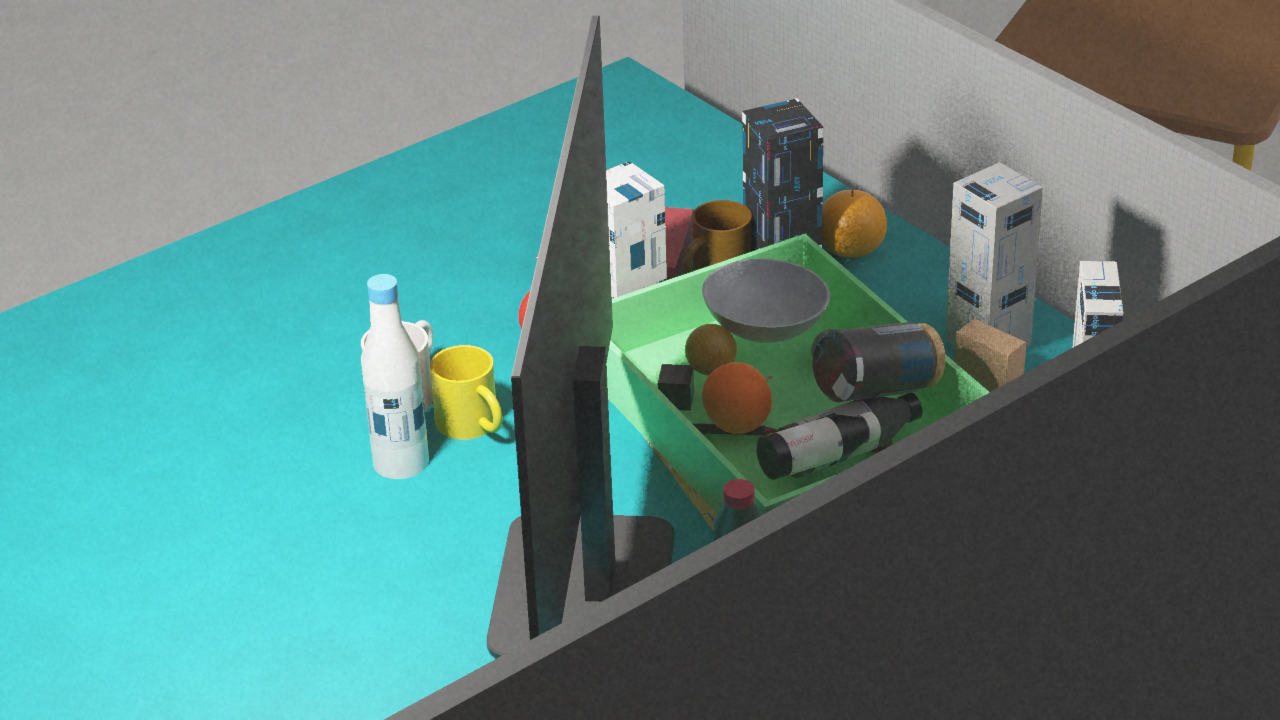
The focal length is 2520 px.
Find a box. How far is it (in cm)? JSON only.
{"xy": [783, 172], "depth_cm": 286.1}
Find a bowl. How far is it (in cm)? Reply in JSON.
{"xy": [765, 299], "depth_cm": 282.6}
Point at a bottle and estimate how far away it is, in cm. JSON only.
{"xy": [815, 443], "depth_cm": 256.3}
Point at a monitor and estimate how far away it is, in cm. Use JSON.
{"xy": [569, 406], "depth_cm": 232.5}
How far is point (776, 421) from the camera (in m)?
2.731
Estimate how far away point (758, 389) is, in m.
2.657
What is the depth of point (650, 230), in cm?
280.5
